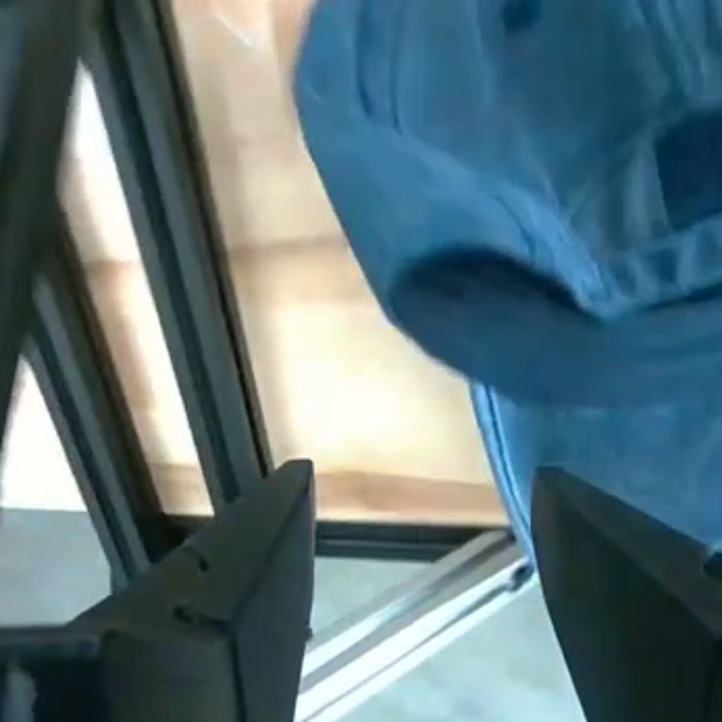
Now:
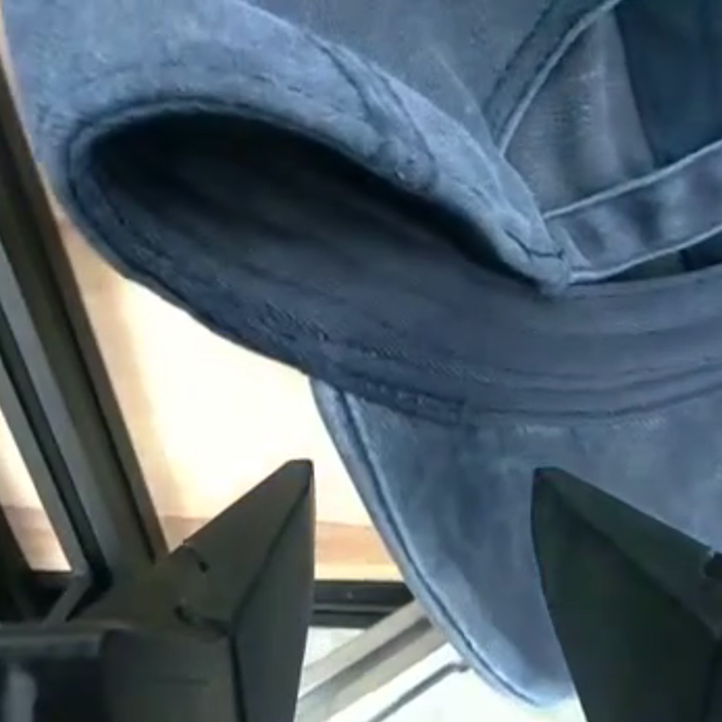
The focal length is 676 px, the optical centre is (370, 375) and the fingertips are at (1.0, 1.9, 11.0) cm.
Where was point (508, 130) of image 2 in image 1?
[573, 205]
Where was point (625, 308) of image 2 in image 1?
[652, 331]
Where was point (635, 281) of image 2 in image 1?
[658, 310]
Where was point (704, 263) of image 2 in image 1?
[706, 297]
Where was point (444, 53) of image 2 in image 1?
[539, 163]
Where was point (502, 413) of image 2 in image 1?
[570, 402]
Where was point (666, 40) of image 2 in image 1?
[687, 153]
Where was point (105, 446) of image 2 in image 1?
[244, 410]
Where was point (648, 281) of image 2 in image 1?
[667, 311]
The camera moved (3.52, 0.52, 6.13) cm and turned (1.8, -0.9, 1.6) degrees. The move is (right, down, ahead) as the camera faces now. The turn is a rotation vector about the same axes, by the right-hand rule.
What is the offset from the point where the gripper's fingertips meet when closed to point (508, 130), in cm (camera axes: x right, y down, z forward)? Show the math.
In image 1: (573, 205)
Lens distortion: small
Corrected for the turn = (573, 205) rotated by (-1.8, 0.9, -1.6) degrees = (579, 221)
Disparity in y = 221 - 130 = 91 px
Pixels from centre = 221 - 375 = -154 px
Depth = (focal length * move down - pixels from centre * move ahead) / disparity = (676 * 0.52 - (-154) * 6.13) / 91 = (351.52 - (-944.02)) / 91 = 1295.54 / 91 = 14.2 cm
Right of the camera = (x - centre x) * depth / focal length = (508 - 370) * 14.2 / 676 = 2.9 cm
Down from the camera = (y - centre y) * depth / focal length = (130 - 375) * 14.2 / 676 = -5.1 cm
Offset = (right, down, depth) - fingertips = (2.9, -5.1, 14.2) - (1.0, 1.9, 11.0) = (1.9, -7.0, 3.2) cm
Between the fingers? no
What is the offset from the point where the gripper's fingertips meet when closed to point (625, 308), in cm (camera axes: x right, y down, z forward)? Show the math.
In image 1: (652, 331)
Lens distortion: small
Corrected for the turn = (652, 331) rotated by (-1.8, 0.9, -1.6) degrees = (663, 344)
Disparity in x = 663 - 625 = 38 px
Pixels from centre = 663 - 370 = 293 px
Depth = (focal length * move right - pixels from centre * move ahead) / disparity = (676 * 3.52 - 293 * 6.13) / 38 = (2379.52 - 1796.09) / 38 = 583.43 / 38 = 15.4 cm
Right of the camera = (x - centre x) * depth / focal length = (625 - 370) * 15.4 / 676 = 5.8 cm
Down from the camera = (y - centre y) * depth / focal length = (308 - 375) * 15.4 / 676 = -1.5 cm
Offset = (right, down, depth) - fingertips = (5.8, -1.5, 15.4) - (1.0, 1.9, 11.0) = (4.8, -3.4, 4.4) cm
Between the fingers? no
